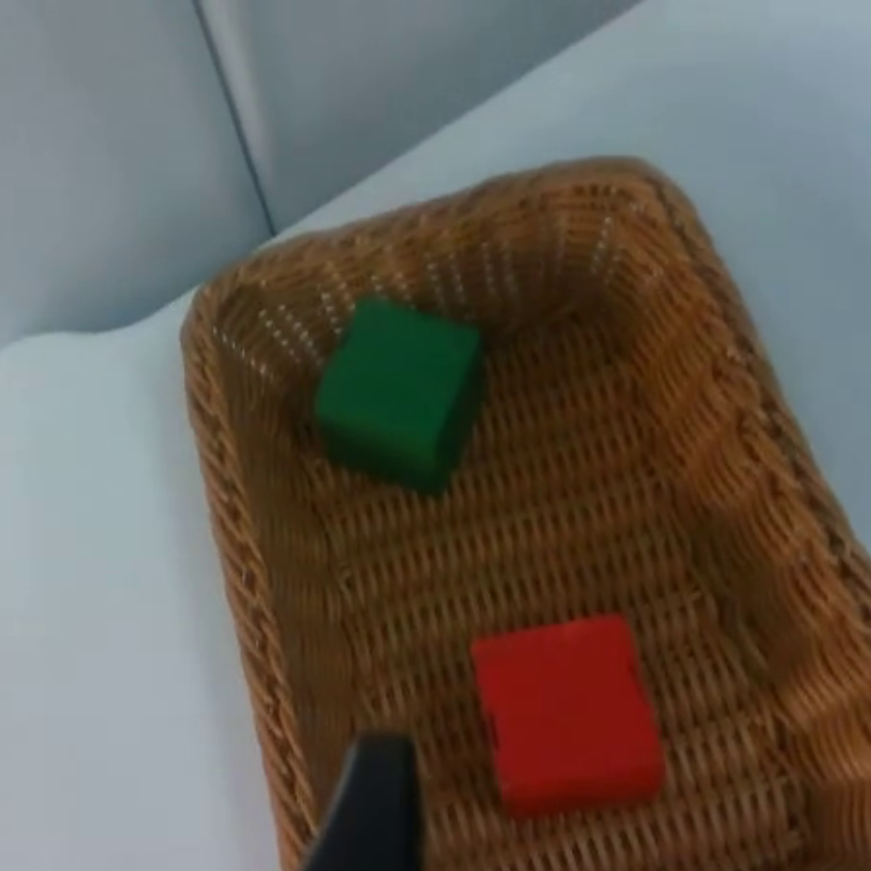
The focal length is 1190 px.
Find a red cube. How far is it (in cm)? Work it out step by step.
Location: (577, 745)
Edges: (551, 627), (588, 805)
Apparent size = sqrt((588 - 551)**2 + (805 - 627)**2) = 182 px
True size ~ 5.6 cm
Distance = focal length * true size / apparent size = 1190 * 5.6 / 182 = 36.6 cm
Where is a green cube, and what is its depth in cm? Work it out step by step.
Location: (398, 392)
Edges: (373, 473), (426, 315)
Apparent size = sqrt((426 - 373)**2 + (473 - 315)**2) = 167 px
True size ~ 6.4 cm
Distance = focal length * true size / apparent size = 1190 * 6.4 / 167 = 45.6 cm
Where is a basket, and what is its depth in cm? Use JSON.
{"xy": [637, 480], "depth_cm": 45.2}
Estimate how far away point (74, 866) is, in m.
0.435
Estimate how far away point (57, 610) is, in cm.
48.1
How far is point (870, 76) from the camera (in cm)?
52.6
